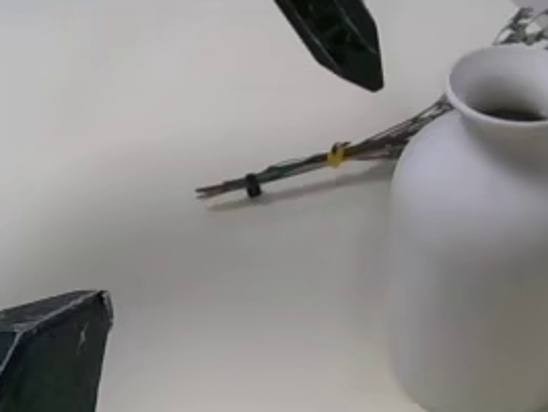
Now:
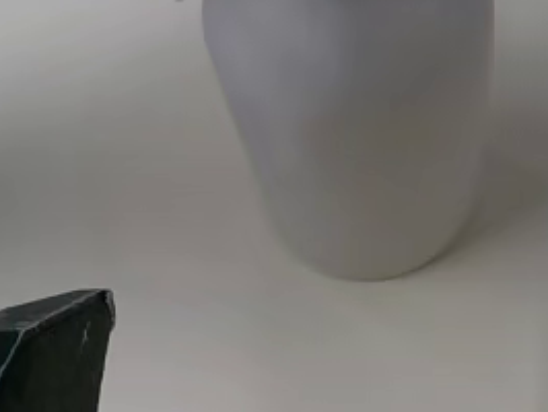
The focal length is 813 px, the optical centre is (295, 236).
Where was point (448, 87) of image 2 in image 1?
out of view
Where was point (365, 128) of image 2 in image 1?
[501, 284]
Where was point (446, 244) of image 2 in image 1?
[538, 408]
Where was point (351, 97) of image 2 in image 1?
[496, 257]
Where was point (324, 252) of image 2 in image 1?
[437, 389]
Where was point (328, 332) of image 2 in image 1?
out of view
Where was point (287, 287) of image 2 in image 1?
out of view
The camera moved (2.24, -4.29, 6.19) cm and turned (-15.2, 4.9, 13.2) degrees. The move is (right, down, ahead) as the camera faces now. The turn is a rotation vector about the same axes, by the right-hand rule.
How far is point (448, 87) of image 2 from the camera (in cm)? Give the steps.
In image 1: out of view, so can't triangulate
Depth by eye ≈ 21.5 cm
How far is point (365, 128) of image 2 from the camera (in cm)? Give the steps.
In image 1: (501, 284)
Lens distortion: small
With the camera's turn undone = (501, 284) rotated by (15.2, -4.9, -13.2) degrees = (414, 27)
Disparity in y = 27 - 128 = -101 px
Pixels from centre = 27 - 236 = -209 px
Depth = (focal length · move down - pixels from centre · move ahead) / disparity = (813 · (-4.29) - (-209) · 6.19) / (-101) = (-3487.77 - (-1293.71)) / (-101) = -2194.06 / (-101) = 21.7 cm
